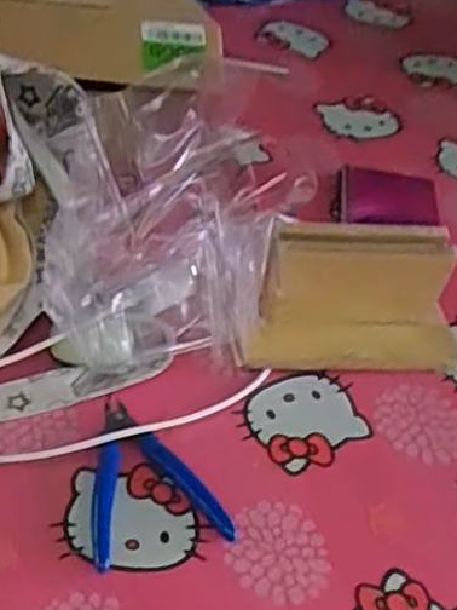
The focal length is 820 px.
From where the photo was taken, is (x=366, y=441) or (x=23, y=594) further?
(x=366, y=441)

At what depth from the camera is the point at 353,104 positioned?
892 millimetres

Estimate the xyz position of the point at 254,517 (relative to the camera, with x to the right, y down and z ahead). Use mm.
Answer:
(16, 130, 492)

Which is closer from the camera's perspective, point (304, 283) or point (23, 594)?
point (23, 594)

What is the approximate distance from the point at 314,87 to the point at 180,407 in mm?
464

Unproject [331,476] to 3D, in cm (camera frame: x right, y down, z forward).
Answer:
(6.5, 11.1, 52.9)

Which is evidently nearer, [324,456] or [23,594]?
[23,594]

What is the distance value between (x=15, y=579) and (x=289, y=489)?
7.07 inches

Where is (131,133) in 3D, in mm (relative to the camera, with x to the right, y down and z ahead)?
(-74, -125, 622)

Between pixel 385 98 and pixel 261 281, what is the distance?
0.41m

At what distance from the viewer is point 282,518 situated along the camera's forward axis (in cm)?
49.7

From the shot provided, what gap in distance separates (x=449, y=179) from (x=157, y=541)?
48.0cm

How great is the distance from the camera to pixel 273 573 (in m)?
0.47

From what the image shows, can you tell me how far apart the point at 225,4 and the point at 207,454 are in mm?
667

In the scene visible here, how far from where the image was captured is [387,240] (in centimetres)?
58.2

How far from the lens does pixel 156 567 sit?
46.1 cm

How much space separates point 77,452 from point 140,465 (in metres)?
0.04

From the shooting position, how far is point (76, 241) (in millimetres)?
535

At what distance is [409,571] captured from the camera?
484mm

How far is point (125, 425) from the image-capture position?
0.51 m

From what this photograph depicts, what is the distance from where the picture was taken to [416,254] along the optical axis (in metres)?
0.59
